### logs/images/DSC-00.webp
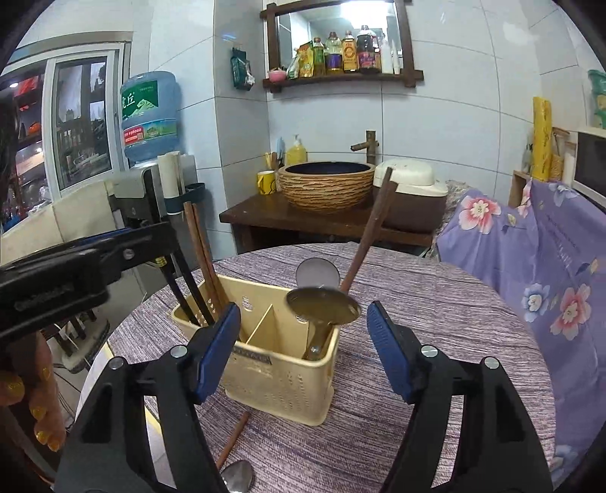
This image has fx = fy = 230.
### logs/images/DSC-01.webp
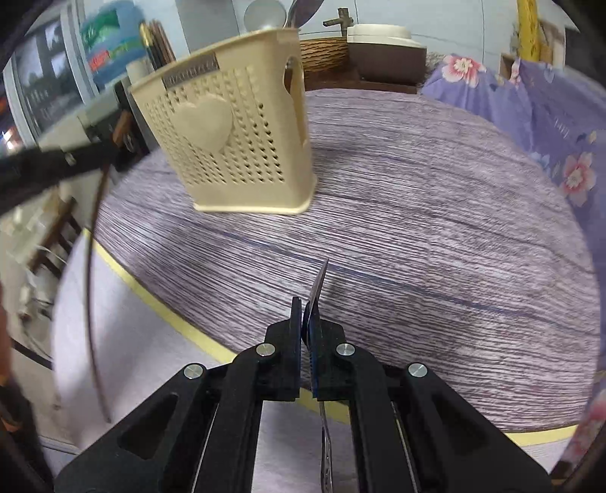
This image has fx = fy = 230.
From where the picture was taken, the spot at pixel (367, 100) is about 38.7 cm away.
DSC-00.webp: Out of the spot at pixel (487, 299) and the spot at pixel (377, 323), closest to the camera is the spot at pixel (377, 323).
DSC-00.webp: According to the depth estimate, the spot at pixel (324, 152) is 108.5 cm from the camera.
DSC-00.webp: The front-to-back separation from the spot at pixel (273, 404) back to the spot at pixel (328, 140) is 84.1 cm.
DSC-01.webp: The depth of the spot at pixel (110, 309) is 17.1 cm.
